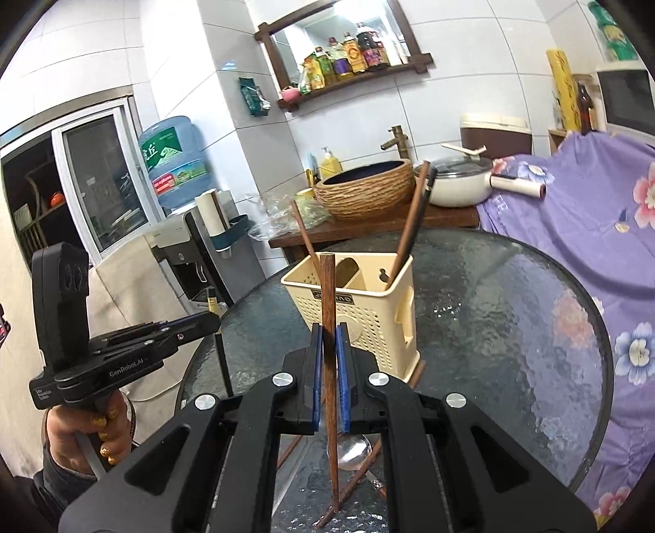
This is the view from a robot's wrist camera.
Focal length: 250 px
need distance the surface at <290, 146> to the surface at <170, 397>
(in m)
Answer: 1.423 m
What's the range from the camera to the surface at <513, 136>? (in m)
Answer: 0.631 m
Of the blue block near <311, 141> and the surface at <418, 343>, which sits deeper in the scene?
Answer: I can't spot any blue block.
